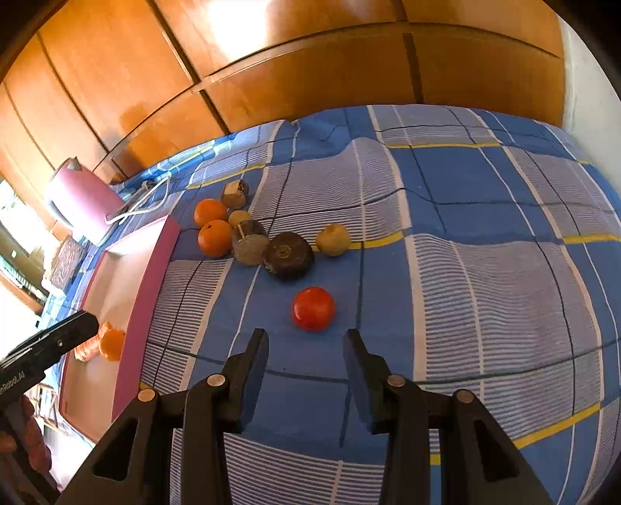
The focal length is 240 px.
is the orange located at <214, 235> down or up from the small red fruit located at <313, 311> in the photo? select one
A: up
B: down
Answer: A
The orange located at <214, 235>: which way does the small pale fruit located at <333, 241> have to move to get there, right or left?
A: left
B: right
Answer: A
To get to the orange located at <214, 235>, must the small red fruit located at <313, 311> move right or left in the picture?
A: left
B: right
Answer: A
